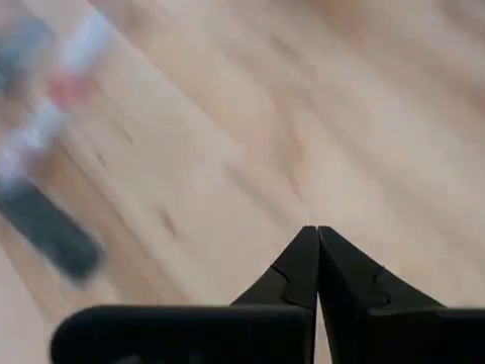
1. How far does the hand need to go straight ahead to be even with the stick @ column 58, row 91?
Roughly 199 millimeters ahead of the tips.
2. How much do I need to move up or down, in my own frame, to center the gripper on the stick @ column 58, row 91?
Shift 31 millimeters up to line up.
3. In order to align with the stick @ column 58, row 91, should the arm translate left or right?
Left, I think.
